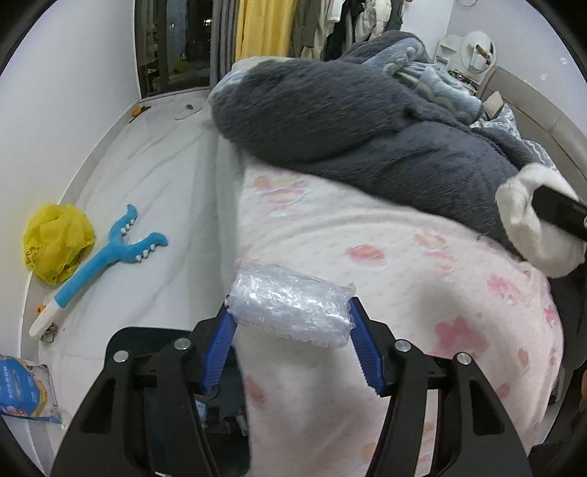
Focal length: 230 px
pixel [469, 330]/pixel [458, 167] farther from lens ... Pixel [458, 167].
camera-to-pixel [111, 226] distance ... 682 mm.
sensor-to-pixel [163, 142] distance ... 1055 mm.
